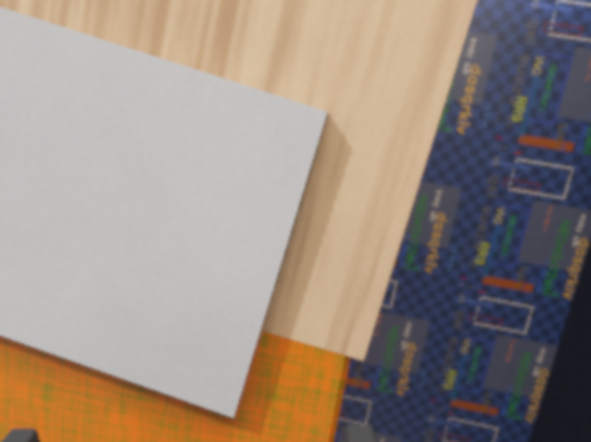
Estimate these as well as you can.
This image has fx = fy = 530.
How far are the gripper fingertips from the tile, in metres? 0.075
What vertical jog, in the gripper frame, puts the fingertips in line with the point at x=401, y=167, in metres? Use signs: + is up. +0.066
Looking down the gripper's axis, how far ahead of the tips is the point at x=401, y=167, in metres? 0.047
